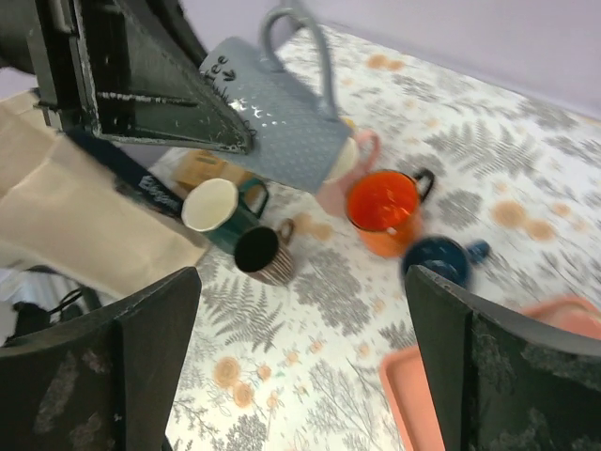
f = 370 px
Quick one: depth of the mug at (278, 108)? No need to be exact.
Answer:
20 centimeters
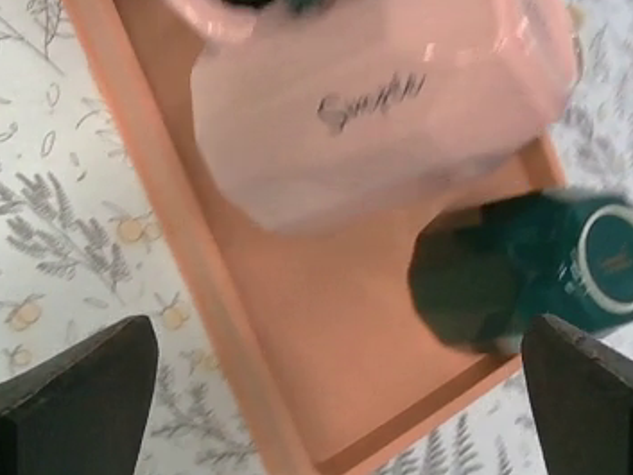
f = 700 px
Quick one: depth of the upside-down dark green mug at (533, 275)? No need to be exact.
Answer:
31 centimeters
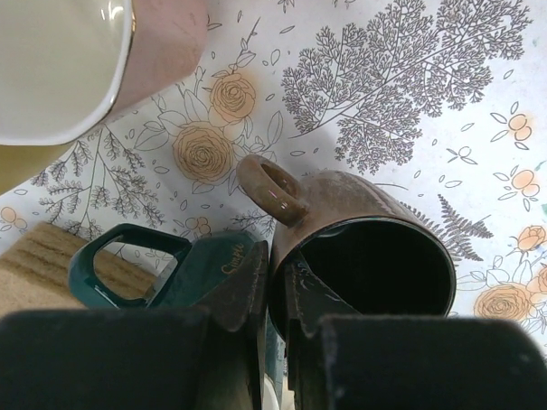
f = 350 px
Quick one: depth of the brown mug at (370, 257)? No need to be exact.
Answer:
17 centimeters
